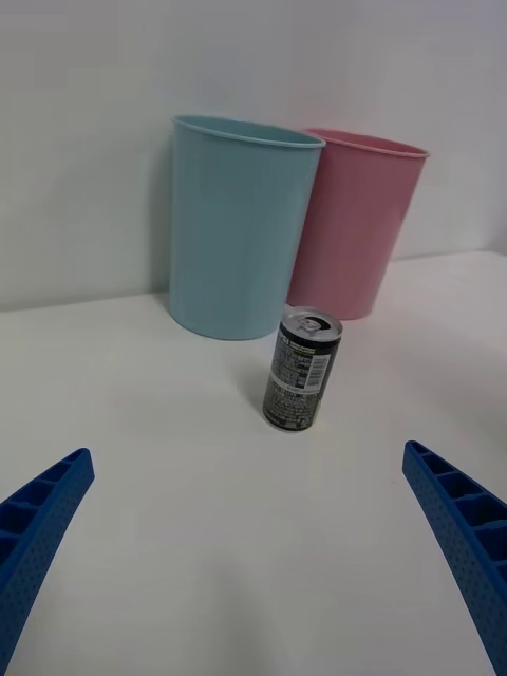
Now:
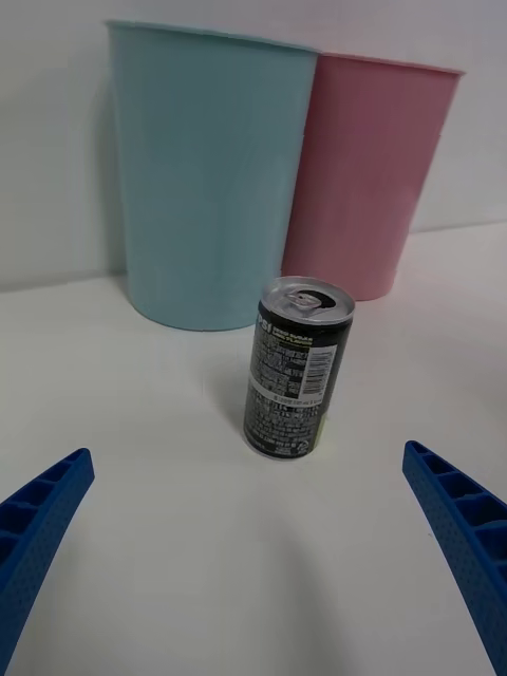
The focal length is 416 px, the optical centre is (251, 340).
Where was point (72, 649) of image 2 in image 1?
[171, 526]
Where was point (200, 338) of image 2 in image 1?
[226, 345]
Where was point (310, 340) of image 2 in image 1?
[313, 350]
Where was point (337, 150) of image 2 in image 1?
[334, 207]
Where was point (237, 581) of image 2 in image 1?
[264, 498]
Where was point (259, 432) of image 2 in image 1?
[275, 412]
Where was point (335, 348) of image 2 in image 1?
[329, 356]
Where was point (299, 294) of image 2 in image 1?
[307, 319]
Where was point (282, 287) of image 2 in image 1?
[296, 314]
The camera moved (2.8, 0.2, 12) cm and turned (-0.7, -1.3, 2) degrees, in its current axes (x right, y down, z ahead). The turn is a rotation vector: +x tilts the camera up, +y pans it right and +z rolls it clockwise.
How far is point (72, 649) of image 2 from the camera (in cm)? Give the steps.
In image 1: (171, 526)
Lens distortion: small
Corrected for the turn = (171, 526) rotated by (0.7, 1.3, -2) degrees = (188, 522)
Disparity in y = 522 - 649 = -127 px
Pixels from centre = 522 - 340 = 182 px
Depth = (focal length · move down - pixels from centre · move ahead) / disparity = (416 · 0.2 - 182 · 12) / (-127) = (83.2 - 2184) / (-127) = -2100.8 / (-127) = 16.5 cm
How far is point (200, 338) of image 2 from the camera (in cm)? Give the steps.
In image 1: (226, 345)
Lens distortion: small
Corrected for the turn = (226, 345) rotated by (0.7, 1.3, -2) degrees = (236, 341)
Disparity in x = 236 - 200 = 36 px
Pixels from centre = 236 - 251 = -15 px
Depth = (focal length · move right - pixels from centre · move ahead) / disparity = (416 · 2.8 - (-15) · 12) / 36 = (1164.8 - (-180)) / 36 = 1344.8 / 36 = 37.4 cm
